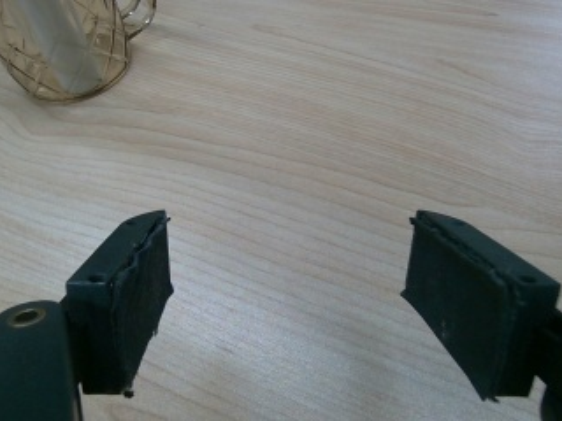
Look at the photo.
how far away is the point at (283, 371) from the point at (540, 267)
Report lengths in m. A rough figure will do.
0.11 m.
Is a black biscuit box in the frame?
Nope.
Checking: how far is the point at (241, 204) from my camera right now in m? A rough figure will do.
0.17 m.
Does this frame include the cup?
Yep.
